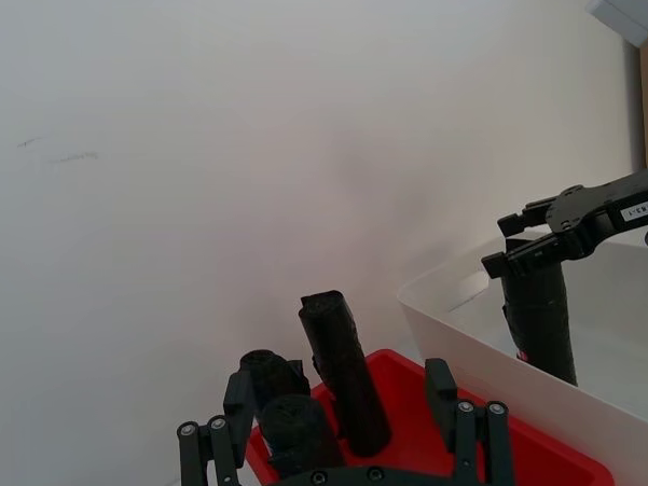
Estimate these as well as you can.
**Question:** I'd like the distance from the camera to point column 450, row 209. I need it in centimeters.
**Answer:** 58.6 cm.

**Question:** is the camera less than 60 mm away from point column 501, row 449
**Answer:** No.

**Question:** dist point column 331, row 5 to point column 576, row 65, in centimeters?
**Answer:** 43.4 cm.

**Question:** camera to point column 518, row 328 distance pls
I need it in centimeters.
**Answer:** 35.0 cm.

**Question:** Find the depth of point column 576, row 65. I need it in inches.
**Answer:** 26.0 in.

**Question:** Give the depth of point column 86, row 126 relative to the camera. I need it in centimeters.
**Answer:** 37.7 cm.

